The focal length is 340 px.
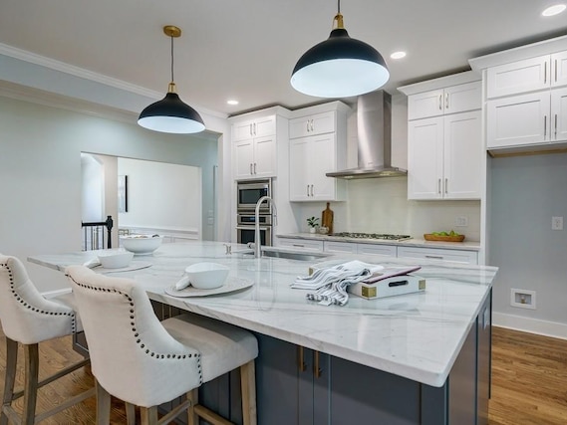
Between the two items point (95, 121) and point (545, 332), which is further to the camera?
point (95, 121)

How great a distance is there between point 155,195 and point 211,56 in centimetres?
470

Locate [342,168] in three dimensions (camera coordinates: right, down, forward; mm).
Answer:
(758, -562, 4273)

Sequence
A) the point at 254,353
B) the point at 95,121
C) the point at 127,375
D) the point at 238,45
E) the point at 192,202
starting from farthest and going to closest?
1. the point at 192,202
2. the point at 95,121
3. the point at 238,45
4. the point at 254,353
5. the point at 127,375

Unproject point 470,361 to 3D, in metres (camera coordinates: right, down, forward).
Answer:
(0.71, 0.56, 1.24)

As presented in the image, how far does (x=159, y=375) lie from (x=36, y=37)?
9.95 feet

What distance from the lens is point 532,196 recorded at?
3.06 metres

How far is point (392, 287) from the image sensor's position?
4.09 ft

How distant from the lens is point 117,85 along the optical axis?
3.64 m

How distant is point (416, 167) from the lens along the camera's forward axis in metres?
3.52

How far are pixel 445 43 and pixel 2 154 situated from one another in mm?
4780

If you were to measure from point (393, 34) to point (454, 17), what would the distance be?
0.45 meters

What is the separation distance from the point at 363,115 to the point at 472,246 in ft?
6.15

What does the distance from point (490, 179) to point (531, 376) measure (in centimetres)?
180

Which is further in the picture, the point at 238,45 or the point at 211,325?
the point at 238,45

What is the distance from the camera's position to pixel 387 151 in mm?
3823

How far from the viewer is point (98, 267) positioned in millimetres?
1943

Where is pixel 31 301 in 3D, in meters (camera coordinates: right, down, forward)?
(-1.14, 0.40, 1.56)

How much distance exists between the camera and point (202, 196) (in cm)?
625

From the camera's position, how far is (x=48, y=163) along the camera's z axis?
4289 millimetres

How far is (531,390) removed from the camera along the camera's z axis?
2.10 m

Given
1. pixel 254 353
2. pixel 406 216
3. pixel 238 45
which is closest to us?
pixel 254 353

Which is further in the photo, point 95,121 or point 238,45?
point 95,121
